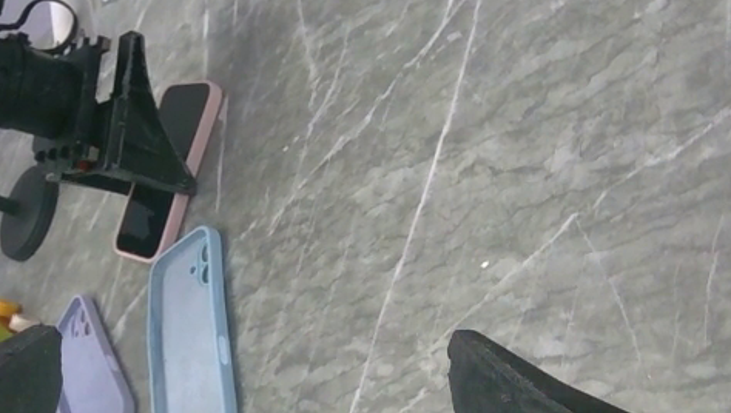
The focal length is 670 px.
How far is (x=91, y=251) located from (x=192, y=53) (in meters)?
0.20

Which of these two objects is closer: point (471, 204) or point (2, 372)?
point (2, 372)

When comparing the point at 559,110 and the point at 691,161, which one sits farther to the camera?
the point at 559,110

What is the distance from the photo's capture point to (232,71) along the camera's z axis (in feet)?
1.72

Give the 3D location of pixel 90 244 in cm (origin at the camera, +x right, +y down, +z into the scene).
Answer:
(-25.6, 3.4, 59.4)

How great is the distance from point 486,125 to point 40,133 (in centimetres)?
30.2

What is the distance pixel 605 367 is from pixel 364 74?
0.23 m

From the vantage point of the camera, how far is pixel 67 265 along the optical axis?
0.61 meters

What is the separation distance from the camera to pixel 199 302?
0.45 metres

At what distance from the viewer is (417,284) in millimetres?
347

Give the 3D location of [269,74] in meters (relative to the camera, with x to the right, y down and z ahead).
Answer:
(-0.072, -0.096, 0.492)

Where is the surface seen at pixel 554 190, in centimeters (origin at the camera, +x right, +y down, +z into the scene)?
(8.4, -0.7, 31.7)

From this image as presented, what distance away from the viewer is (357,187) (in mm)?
396

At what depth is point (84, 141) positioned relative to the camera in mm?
442

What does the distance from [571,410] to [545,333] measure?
206mm

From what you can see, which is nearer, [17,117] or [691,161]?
[691,161]

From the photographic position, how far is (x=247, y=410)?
0.39 m

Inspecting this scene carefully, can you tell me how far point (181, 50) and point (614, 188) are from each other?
422mm

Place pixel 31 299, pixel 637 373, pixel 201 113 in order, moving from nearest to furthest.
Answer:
pixel 637 373 < pixel 201 113 < pixel 31 299

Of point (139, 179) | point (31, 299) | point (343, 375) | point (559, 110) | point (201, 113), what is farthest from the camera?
point (31, 299)

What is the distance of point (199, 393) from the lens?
16.61 inches

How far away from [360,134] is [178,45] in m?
0.27

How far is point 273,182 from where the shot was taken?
44.8 centimetres
